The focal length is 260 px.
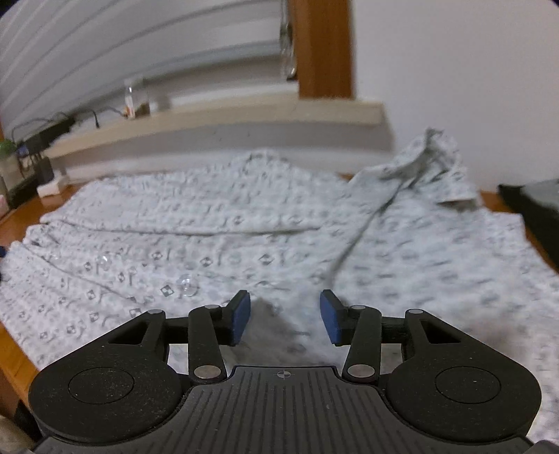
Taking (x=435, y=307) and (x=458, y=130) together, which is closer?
(x=435, y=307)

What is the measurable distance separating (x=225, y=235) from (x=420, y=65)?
1.048 ft

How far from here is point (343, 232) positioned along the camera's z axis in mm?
216

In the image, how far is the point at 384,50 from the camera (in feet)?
0.831

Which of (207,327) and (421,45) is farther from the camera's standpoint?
(421,45)

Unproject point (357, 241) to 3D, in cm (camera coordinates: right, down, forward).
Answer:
(5.9, 0.6, 20.6)

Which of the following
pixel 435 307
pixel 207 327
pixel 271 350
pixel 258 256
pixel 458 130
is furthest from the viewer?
pixel 458 130

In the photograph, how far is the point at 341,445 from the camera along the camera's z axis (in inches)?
1.30

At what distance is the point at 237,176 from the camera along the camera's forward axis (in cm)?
32.4

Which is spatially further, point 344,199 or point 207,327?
point 344,199

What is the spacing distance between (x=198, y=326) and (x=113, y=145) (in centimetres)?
51.9

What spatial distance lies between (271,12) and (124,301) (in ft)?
1.437

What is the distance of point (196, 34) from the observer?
13.17 inches

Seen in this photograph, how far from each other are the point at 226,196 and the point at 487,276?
266 millimetres

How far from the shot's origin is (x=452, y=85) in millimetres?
252

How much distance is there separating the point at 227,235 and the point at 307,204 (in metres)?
0.083

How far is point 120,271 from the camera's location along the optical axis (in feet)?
0.643

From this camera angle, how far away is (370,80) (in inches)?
11.05

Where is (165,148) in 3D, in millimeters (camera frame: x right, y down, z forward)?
(-210, -150, 406)

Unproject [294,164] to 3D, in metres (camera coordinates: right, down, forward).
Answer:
(0.014, -0.102, 0.372)

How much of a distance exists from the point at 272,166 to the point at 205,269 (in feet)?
0.604

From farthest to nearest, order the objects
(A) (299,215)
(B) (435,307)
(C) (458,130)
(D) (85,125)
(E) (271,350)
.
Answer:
(D) (85,125) → (C) (458,130) → (A) (299,215) → (B) (435,307) → (E) (271,350)

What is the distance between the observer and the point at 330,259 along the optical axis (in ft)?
0.631
